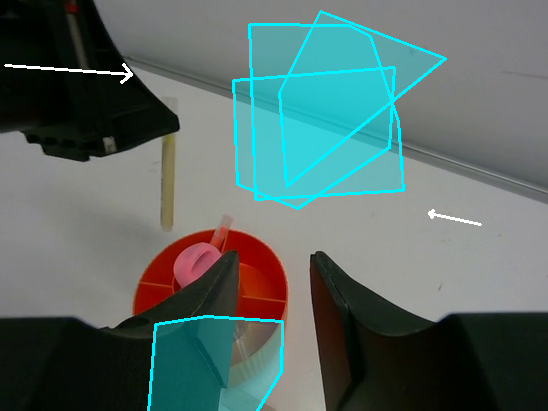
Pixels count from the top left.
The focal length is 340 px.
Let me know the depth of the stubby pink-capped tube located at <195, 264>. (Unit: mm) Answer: About 271 millimetres.
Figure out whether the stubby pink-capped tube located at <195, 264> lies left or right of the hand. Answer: Left.
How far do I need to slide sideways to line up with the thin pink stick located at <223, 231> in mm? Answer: Left: 57 millimetres.
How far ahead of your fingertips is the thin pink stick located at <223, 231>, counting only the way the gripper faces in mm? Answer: About 137 millimetres.
